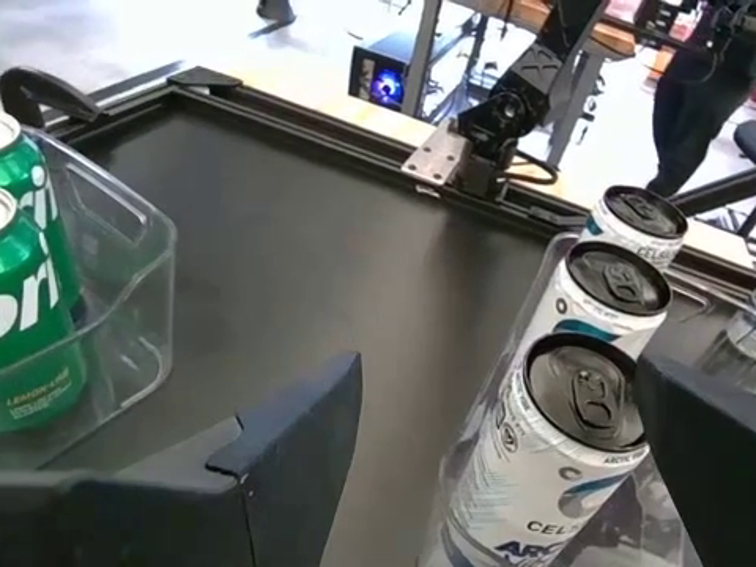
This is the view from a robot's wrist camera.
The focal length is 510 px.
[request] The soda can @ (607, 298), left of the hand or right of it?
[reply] Right, as far as I can tell.
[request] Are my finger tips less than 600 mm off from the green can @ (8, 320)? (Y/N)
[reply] Y
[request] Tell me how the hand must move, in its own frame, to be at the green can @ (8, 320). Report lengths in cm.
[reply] Shift 21.4 cm left, 3.8 cm down and 11.5 cm forward.
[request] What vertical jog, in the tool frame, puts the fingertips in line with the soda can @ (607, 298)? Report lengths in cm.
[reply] For the arm to point straight at the soda can @ (607, 298), its up/down shift in the end effector's frame is 2.9 cm down.
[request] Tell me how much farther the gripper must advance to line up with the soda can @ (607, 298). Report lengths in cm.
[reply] It's 12.3 cm.
